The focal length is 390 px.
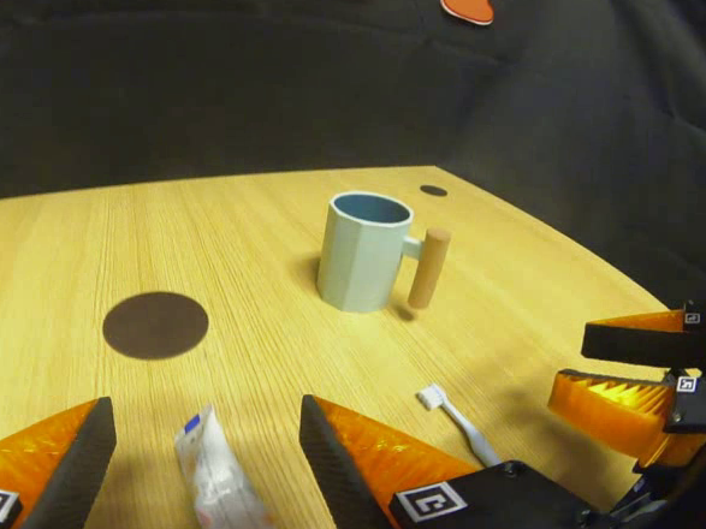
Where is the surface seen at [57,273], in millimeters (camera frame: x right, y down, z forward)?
(-305, 16, 316)

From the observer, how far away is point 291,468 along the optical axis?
201mm

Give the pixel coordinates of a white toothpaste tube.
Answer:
(236, 521)

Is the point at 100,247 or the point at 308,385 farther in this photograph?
the point at 100,247

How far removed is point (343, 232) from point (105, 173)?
0.480 m

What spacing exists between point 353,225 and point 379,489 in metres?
0.233

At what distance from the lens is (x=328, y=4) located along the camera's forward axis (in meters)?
0.513

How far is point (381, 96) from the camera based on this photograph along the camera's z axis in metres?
0.681

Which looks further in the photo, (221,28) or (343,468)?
(221,28)

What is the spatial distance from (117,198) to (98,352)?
364 millimetres

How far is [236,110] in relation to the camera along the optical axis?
1.881ft

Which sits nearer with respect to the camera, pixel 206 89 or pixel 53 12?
pixel 53 12

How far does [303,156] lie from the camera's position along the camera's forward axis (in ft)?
2.288

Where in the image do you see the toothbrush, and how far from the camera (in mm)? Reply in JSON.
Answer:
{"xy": [457, 421], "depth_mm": 252}

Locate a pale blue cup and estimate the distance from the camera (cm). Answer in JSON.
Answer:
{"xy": [362, 251], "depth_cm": 30.9}

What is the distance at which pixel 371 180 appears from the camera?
2.279 ft

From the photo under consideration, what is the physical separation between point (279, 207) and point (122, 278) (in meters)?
0.255

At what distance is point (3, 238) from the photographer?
13.83 inches

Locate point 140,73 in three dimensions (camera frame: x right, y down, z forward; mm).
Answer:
(-298, -335, 451)

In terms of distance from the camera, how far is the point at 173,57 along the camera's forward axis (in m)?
0.460

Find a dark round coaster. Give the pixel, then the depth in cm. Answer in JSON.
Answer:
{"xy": [155, 326], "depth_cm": 27.8}

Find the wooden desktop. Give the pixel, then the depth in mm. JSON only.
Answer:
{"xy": [13, 340], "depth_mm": 223}
